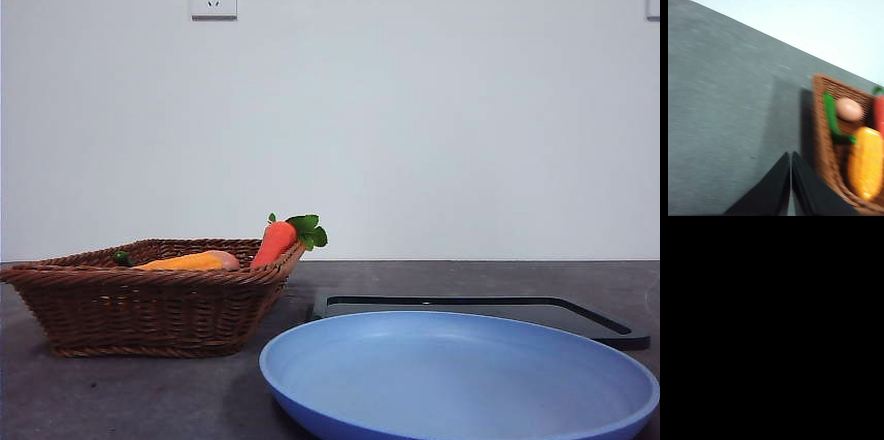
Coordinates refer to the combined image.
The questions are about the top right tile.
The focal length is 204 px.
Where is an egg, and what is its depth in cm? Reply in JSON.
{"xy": [849, 109], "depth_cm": 39.5}
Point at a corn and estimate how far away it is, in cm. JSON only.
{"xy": [866, 162], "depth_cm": 26.4}
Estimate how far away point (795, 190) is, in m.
0.102
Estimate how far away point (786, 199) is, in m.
0.108
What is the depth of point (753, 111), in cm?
33.4
